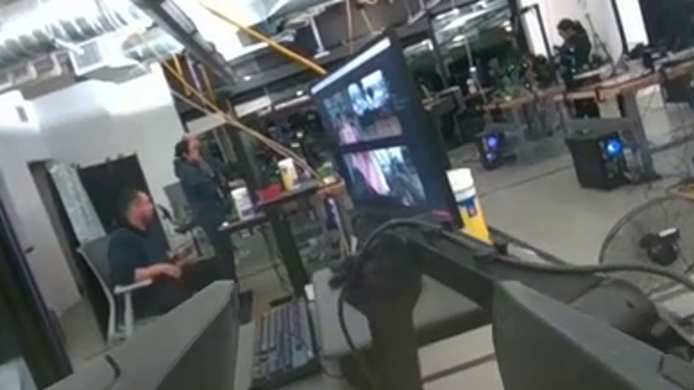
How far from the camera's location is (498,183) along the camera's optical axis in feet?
21.977

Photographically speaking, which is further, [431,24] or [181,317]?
[431,24]

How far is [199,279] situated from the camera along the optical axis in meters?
3.905

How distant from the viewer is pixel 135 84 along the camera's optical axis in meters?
5.488

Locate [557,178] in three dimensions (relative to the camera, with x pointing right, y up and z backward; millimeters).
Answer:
(2147, 173, -6060)

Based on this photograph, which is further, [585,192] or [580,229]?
[585,192]

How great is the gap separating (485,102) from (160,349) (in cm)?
655.1

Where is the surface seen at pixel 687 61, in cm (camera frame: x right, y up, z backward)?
(278.7, 109.2, -488.9)

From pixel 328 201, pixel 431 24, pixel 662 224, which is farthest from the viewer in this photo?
pixel 431 24

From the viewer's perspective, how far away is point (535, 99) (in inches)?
246.18

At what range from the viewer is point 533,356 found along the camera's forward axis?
91mm

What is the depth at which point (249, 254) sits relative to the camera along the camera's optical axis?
16.138ft

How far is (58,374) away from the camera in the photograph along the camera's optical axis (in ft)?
2.096

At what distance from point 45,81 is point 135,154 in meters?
1.092

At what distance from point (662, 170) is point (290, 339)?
4624mm

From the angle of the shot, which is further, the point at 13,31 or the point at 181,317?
the point at 13,31

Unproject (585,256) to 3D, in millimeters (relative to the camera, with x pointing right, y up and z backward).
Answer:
(1559, -406, -3865)

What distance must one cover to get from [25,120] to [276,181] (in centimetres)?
301.1

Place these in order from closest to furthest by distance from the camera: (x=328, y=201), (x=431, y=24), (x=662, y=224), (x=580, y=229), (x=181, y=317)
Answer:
(x=181, y=317), (x=662, y=224), (x=328, y=201), (x=580, y=229), (x=431, y=24)

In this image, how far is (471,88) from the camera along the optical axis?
20.896 feet

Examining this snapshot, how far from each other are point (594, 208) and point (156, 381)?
514.5 centimetres

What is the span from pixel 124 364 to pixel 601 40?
21.291ft

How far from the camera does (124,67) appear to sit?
550.4 cm
